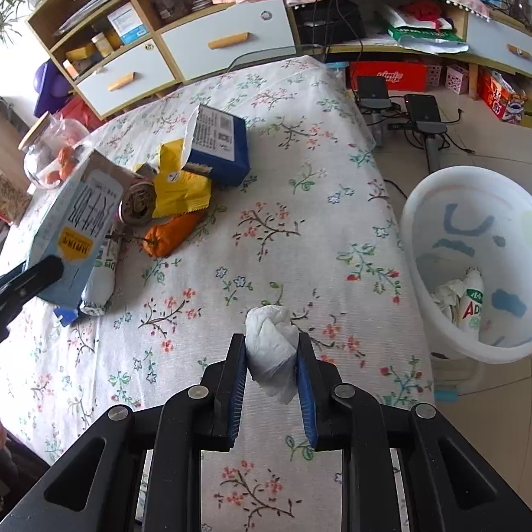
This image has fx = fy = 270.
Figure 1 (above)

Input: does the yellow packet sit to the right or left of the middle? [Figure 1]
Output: left
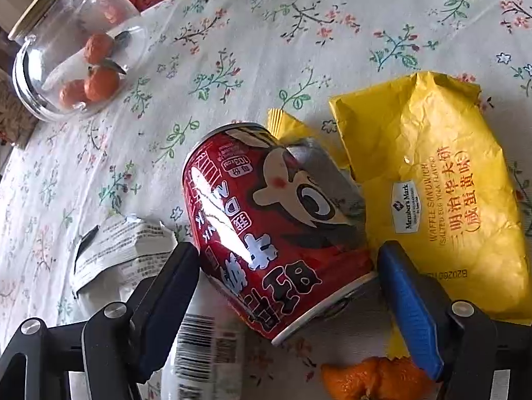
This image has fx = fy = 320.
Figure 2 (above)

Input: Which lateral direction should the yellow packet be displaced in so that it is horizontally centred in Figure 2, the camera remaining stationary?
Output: left
